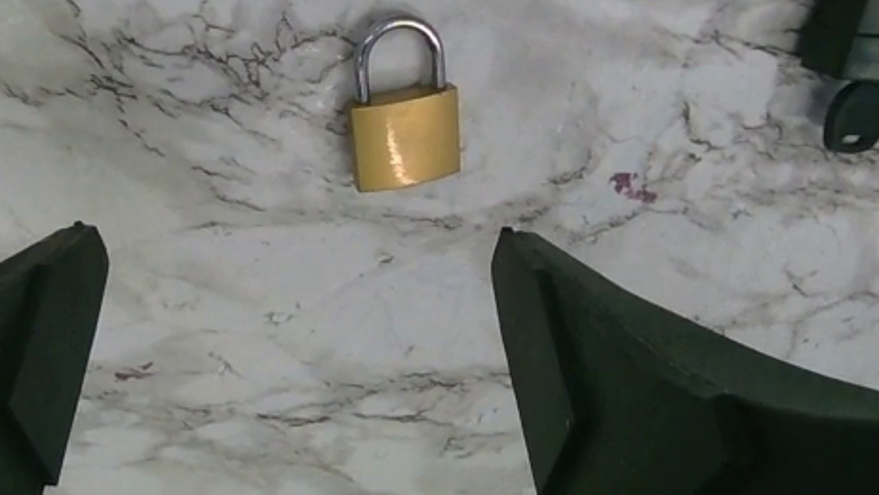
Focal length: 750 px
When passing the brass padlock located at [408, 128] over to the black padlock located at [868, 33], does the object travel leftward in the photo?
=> no
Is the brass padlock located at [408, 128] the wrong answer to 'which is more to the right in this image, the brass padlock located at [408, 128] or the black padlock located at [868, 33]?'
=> yes
